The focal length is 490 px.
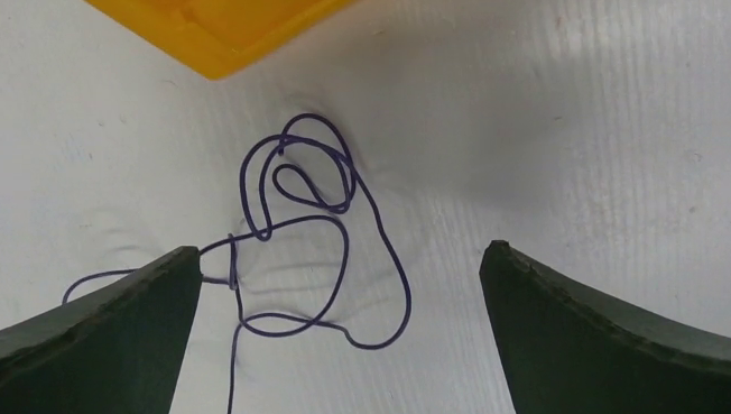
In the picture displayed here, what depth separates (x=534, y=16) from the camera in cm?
15.4

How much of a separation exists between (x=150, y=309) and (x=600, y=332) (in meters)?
0.092

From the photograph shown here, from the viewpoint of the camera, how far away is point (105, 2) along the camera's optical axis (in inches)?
4.56

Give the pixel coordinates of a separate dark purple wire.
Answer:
(301, 221)

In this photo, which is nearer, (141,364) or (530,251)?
(141,364)

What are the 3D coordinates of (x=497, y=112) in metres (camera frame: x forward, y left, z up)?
(0.167, -0.045, 0.033)

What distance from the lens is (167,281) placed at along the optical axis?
119mm

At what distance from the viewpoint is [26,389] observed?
0.066 metres

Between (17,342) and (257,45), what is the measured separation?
10.4cm

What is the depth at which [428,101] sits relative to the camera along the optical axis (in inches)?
6.72

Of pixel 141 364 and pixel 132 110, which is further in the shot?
pixel 132 110

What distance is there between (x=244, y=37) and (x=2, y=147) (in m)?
0.160

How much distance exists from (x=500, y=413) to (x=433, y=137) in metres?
0.125

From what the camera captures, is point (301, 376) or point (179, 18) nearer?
point (179, 18)

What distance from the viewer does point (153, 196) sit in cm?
21.2

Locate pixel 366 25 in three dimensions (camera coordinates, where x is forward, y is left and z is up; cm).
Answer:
(16.5, 0.0, 6.3)

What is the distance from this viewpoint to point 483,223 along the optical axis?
0.183 metres

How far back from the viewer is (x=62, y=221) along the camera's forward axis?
0.230 m
